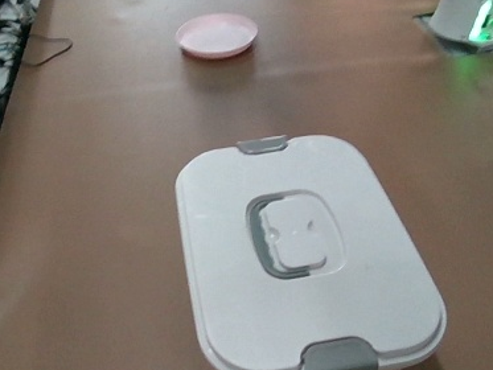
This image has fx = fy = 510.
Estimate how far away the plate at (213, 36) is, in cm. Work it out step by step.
Real size ≈ 18.0 cm
Edges: (176, 36), (255, 36)
Apparent size = 255 − 176 = 79 px
Depth = focal length × real size ÷ apparent size = 510 × 18.0 ÷ 79 = 116.2 cm
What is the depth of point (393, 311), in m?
0.475
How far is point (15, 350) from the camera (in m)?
0.661
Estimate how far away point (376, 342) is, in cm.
45.4
